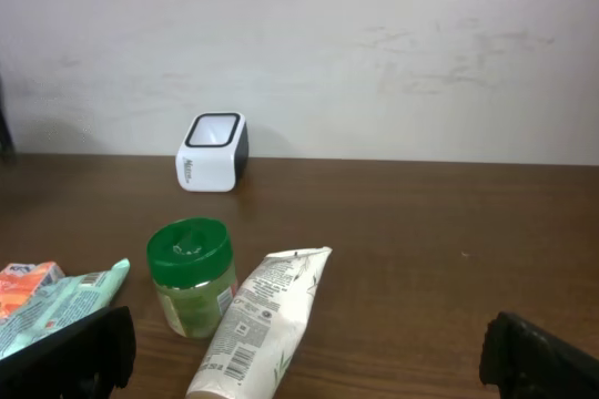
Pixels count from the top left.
### distance camera the barcode at 237,367
I need it in millimetres.
230 mm

### In the wrist camera's image, what's the vertical gap between the barcode at 237,367 and the gripper's pointing direction, in millimetres?
123 mm down

### how far sideways is the barcode at 237,367 from the tool tip
I need it in millimetres.
42 mm left

